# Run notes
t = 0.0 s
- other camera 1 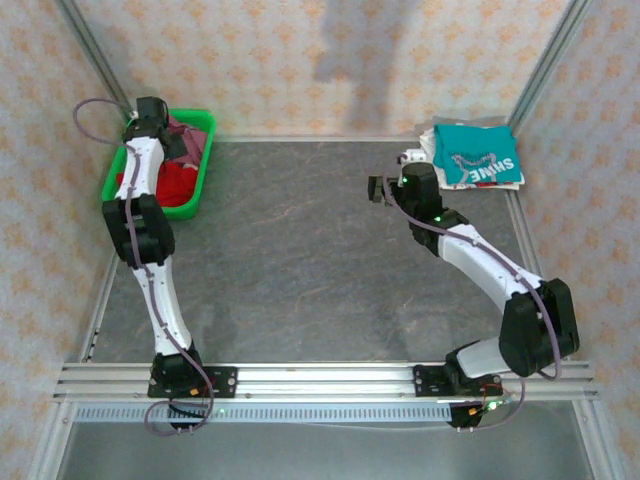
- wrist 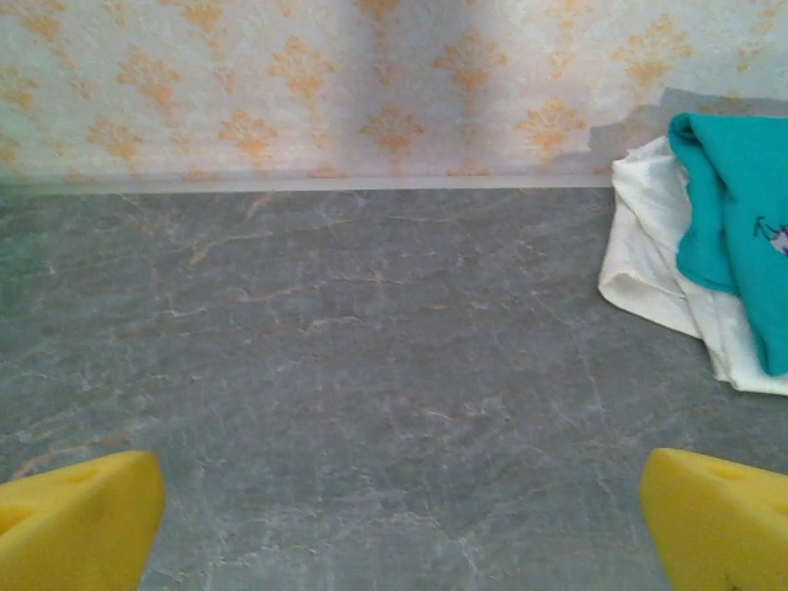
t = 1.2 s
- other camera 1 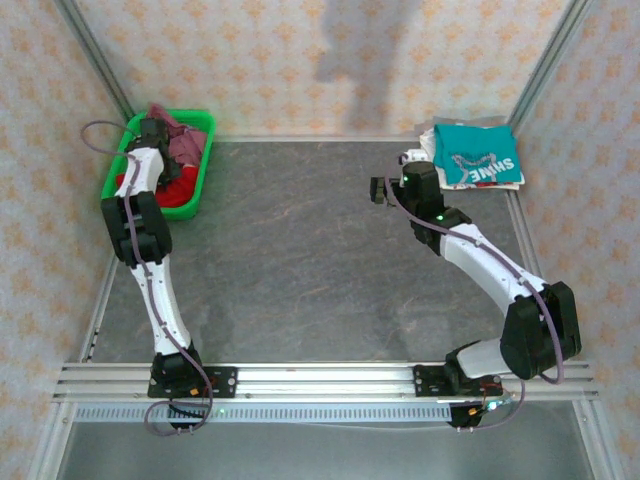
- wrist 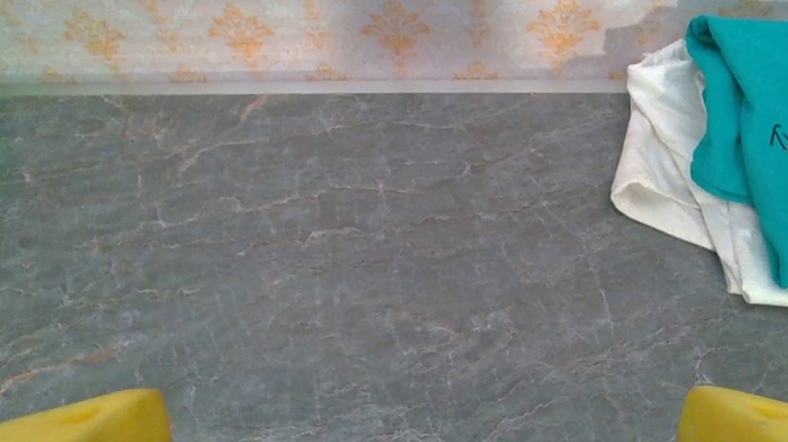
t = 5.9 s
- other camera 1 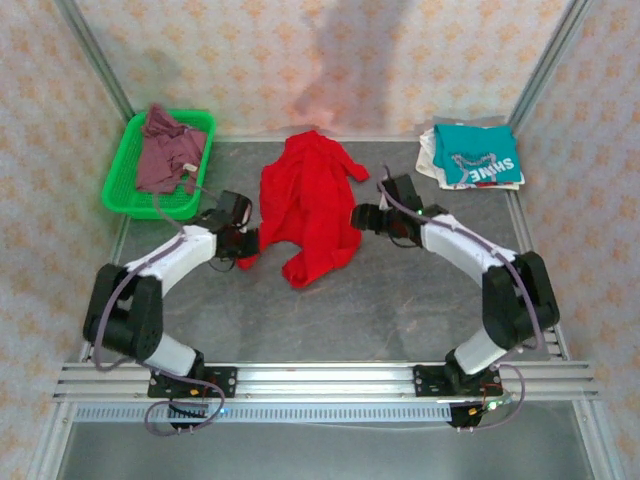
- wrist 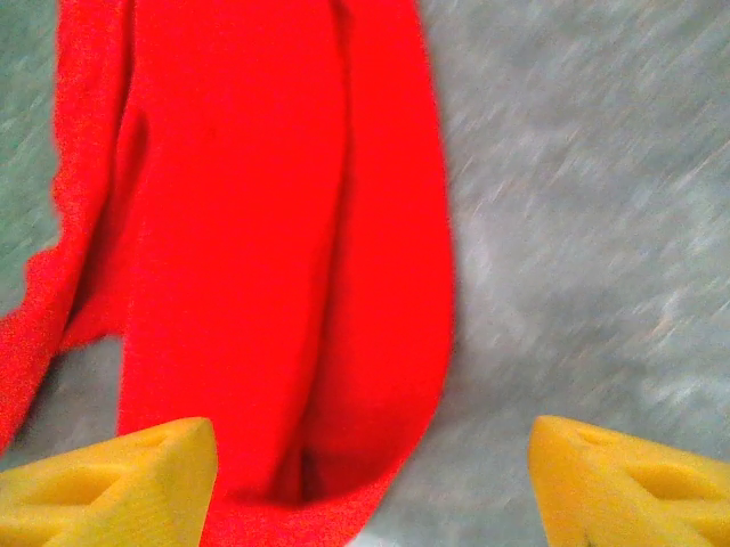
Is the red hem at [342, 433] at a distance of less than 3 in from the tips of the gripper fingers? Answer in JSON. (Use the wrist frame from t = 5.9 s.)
{"answer": false}
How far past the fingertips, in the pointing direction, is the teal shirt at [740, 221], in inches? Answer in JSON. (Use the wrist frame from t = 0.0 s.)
{"answer_in": 9.3}
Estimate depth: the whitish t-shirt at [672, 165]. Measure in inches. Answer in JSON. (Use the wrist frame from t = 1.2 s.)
{"answer_in": 14.1}
